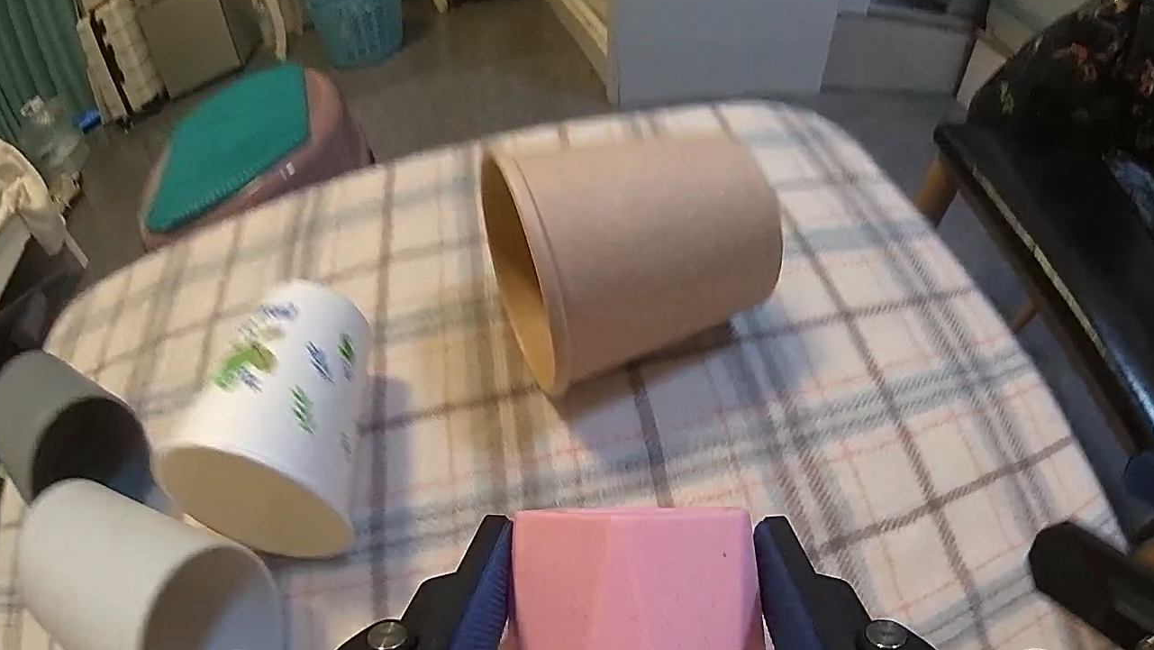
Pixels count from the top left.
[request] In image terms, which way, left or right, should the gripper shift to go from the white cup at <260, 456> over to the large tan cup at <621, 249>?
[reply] right
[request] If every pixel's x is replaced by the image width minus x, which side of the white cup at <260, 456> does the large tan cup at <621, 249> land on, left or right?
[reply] left
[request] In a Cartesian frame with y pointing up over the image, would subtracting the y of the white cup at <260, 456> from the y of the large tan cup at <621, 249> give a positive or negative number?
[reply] positive
